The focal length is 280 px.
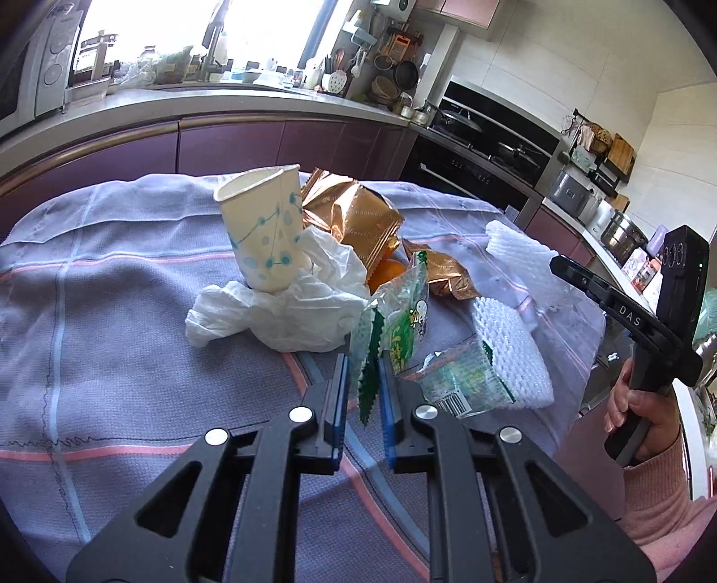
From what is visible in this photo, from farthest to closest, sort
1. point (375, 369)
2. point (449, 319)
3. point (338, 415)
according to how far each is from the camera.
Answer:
point (449, 319), point (375, 369), point (338, 415)

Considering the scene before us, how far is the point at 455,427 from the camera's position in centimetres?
6.7

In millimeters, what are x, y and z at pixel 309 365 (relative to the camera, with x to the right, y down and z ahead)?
(-32, 46, 162)

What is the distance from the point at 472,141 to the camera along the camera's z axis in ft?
4.77

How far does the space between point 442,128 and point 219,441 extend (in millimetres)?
1874

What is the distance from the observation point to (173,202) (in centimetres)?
21.7

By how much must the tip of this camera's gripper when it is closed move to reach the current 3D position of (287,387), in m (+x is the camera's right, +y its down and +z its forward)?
(-0.042, 0.021, 0.015)

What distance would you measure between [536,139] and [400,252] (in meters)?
1.94

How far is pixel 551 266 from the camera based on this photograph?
0.19 metres

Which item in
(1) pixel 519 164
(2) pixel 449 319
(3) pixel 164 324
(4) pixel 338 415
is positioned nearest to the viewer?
(4) pixel 338 415

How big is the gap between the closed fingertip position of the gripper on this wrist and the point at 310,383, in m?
0.04

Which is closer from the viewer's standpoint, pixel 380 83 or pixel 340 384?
pixel 340 384

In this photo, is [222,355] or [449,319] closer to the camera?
[222,355]

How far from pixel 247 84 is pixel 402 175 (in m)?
1.06

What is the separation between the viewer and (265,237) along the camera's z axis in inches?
5.58

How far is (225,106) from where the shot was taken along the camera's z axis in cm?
48.0

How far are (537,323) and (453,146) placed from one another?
1437mm

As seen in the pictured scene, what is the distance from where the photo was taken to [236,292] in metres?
0.14

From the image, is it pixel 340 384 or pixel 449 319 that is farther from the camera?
pixel 449 319

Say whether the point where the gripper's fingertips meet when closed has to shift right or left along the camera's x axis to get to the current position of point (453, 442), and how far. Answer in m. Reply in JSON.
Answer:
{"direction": "right", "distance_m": 0.024}

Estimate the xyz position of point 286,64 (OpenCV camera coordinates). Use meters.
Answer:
(-0.428, -1.282, 1.137)

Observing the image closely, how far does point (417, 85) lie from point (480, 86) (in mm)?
484

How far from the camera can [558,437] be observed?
0.574 feet

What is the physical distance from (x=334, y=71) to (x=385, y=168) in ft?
2.35

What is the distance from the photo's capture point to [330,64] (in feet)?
4.07

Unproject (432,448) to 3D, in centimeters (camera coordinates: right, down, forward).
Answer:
(1.9, 4.3, 6.4)

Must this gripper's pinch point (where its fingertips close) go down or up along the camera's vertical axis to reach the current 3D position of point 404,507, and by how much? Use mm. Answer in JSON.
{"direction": "down", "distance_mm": 81}
